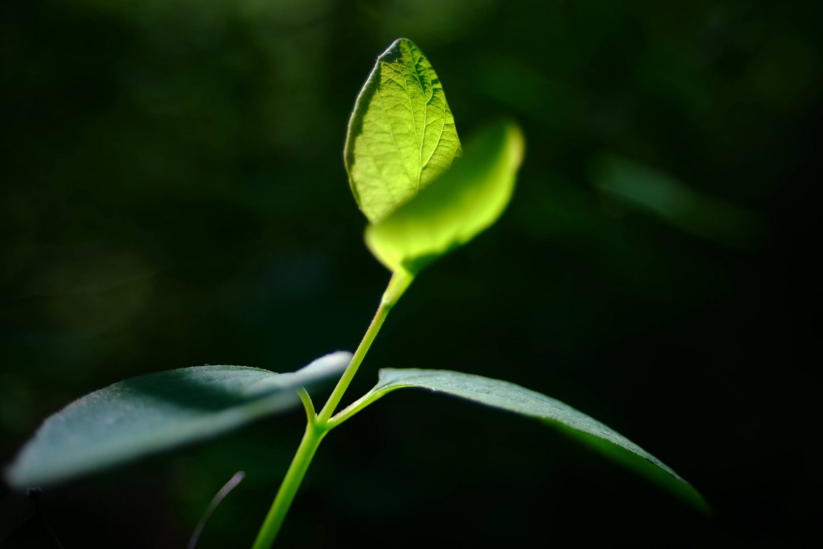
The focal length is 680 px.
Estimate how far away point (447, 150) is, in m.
0.086
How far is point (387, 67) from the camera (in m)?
0.081
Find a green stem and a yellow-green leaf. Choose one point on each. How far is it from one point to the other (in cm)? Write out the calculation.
Green stem: at (366, 343), depth: about 8.8 cm
Yellow-green leaf: at (398, 131), depth: about 8.3 cm
Offset across the image: about 2.7 cm
Depth offset = 8.8 - 8.3 = 0.5 cm
Straight-line distance = sqrt(offset across the image^2 + depth offset^2) = sqrt(2.7^2 + 0.5^2) = 2.7 cm
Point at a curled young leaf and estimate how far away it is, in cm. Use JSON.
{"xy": [451, 203], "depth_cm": 6.7}
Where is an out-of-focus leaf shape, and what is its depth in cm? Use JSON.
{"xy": [159, 416], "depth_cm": 6.6}
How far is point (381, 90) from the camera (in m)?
0.081
